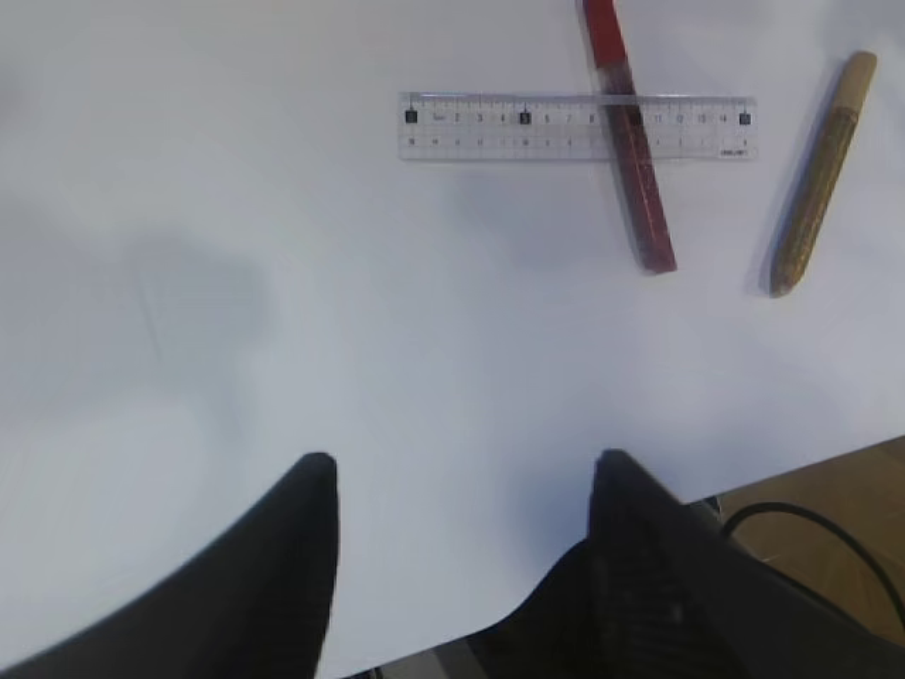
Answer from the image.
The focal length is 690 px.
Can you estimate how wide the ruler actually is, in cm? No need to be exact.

3 cm

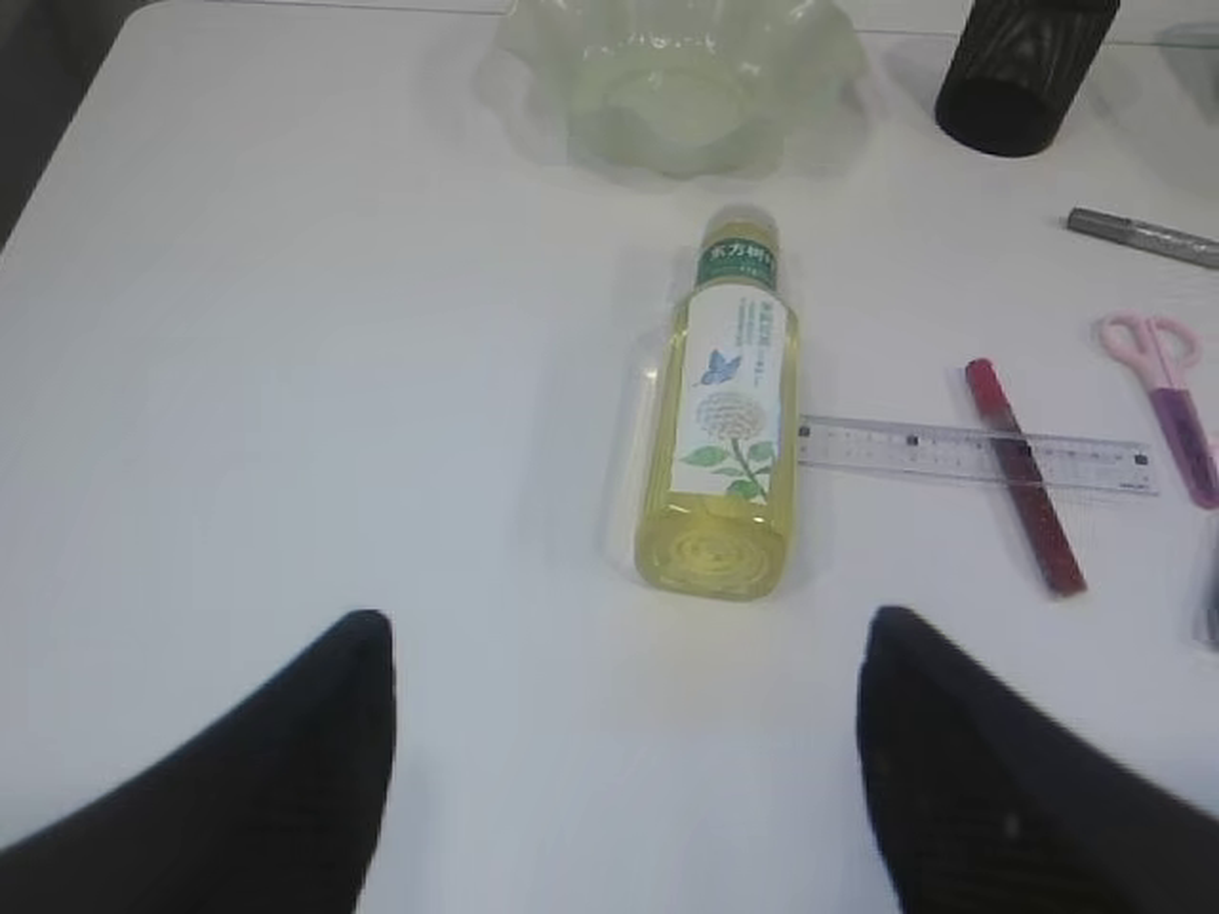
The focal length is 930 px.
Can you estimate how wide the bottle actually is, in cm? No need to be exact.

6 cm

